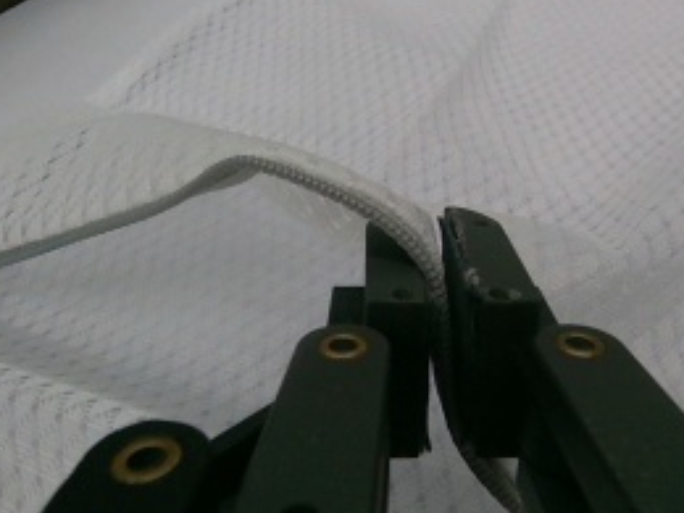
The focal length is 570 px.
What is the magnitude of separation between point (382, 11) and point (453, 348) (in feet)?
0.715

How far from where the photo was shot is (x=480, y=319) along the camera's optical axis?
0.076m

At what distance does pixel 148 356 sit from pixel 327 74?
13.5cm

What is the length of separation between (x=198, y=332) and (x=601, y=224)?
0.383 ft

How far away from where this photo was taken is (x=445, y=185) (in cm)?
18.1

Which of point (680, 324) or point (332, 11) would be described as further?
point (332, 11)

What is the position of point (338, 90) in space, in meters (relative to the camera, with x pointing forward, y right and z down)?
(0.224, -0.001, -0.065)

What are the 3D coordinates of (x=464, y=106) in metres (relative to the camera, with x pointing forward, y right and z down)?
(0.208, 0.046, -0.056)

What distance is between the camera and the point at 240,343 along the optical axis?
14.7cm

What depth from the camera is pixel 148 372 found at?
14.5 cm

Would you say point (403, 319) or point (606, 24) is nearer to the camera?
point (403, 319)

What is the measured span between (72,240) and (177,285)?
34 mm

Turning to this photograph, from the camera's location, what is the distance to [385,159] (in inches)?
7.59

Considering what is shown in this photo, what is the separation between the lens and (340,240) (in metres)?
0.167

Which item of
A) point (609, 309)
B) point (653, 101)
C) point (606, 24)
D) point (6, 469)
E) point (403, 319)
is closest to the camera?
point (403, 319)

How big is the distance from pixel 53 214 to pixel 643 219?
0.558ft

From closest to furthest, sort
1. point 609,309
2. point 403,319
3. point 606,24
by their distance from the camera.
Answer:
point 403,319 < point 609,309 < point 606,24

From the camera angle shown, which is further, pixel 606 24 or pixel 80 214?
pixel 606 24

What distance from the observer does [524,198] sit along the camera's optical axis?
17.2cm

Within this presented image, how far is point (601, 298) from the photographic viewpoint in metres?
0.136

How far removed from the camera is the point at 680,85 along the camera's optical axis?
199 millimetres

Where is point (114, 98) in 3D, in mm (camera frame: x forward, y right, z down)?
(242, -93, -65)
